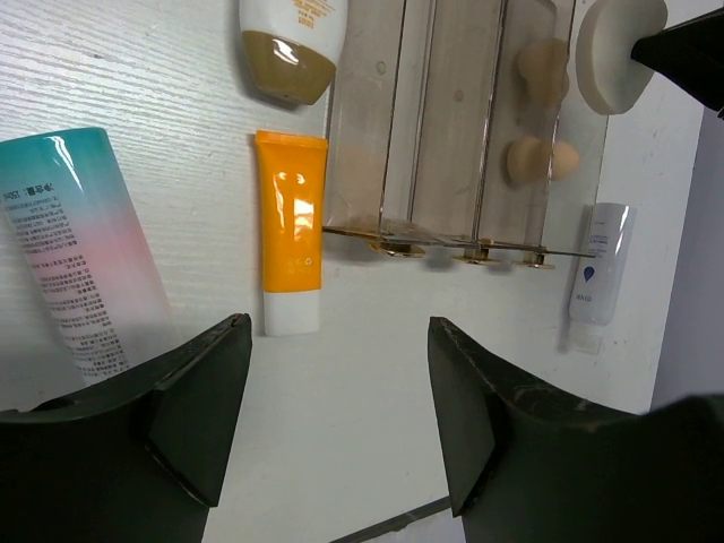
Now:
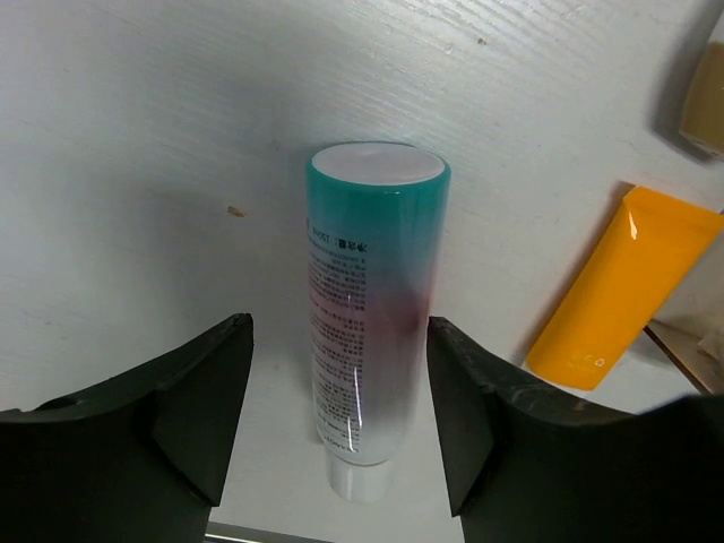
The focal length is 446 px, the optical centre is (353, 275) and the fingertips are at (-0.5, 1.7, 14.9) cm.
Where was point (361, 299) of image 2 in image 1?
[69, 234]
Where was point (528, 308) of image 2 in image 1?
[243, 246]
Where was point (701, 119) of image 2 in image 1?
[260, 72]
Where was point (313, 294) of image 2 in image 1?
[31, 259]
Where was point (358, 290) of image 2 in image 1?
[63, 226]
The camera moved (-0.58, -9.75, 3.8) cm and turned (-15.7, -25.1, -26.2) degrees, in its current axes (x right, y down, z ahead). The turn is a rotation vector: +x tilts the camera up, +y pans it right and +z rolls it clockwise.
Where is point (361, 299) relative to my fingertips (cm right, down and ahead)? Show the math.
In image 1: (69, 234)
Lens distortion: small
Corrected for the turn = (69, 234) rotated by (15.7, 25.1, 26.2) degrees = (346, 47)
Parallax in y = 47 - 299 = -252 px
Pixels from centre = 47 - 275 = -228 px
Depth = (focal length · move down - pixels from centre · move ahead) / parallax = (446 · (-9.75) - (-228) · 3.8) / (-252) = (-4348.5 - (-866.4)) / (-252) = -3482.1 / (-252) = 13.8 cm
Right of the camera = (x - centre x) · depth / focal length = (361 - 353) · 13.8 / 446 = 0.2 cm
Down from the camera = (y - centre y) · depth / focal length = (299 - 275) · 13.8 / 446 = 0.7 cm
Offset = (right, down, depth) - fingertips = (0.2, 0.7, 13.8) - (-0.5, 1.7, 14.9) = (0.7, -1.0, -1.1) cm
If I closed now, would that point be between the fingertips? maybe
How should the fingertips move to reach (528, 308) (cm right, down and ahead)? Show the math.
In image 1: (243, 246)
Lens distortion: small
Corrected for the turn = (243, 246) rotated by (15.7, 25.1, 26.2) degrees = (491, 117)
Parallax in y = 117 - 308 = -191 px
Pixels from centre = 117 - 275 = -158 px
Depth = (focal length · move down - pixels from centre · move ahead) / parallax = (446 · (-9.75) - (-158) · 3.8) / (-191) = (-4348.5 - (-600.4)) / (-191) = -3748.1 / (-191) = 19.6 cm
Right of the camera = (x - centre x) · depth / focal length = (528 - 353) · 19.6 / 446 = 7.7 cm
Down from the camera = (y - centre y) · depth / focal length = (308 - 275) · 19.6 / 446 = 1.5 cm
Offset = (right, down, depth) - fingertips = (7.7, 1.5, 19.6) - (-0.5, 1.7, 14.9) = (8.2, -0.2, 4.7) cm
If I closed now, would that point be between the fingertips? no
